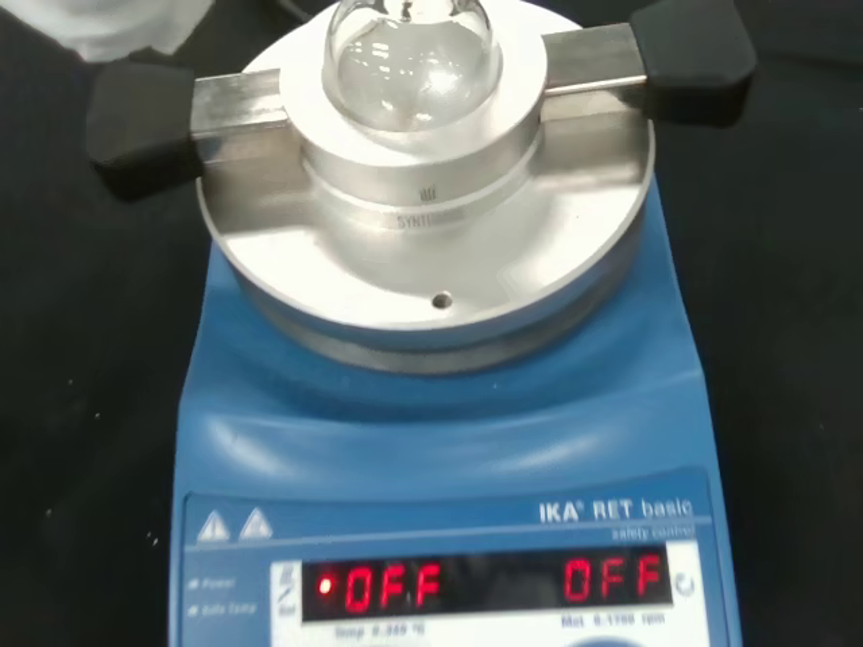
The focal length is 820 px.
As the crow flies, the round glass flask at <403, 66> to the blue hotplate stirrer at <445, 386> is 0.094 m.
